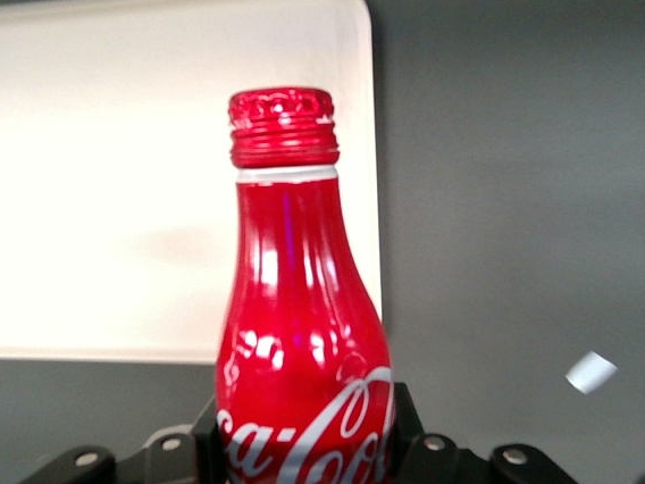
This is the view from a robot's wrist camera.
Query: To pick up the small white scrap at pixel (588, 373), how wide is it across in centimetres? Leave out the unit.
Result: 3.0
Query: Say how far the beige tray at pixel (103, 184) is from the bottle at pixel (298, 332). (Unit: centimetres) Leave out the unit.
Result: 29.1
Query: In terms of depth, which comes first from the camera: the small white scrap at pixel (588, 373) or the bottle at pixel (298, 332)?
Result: bottle
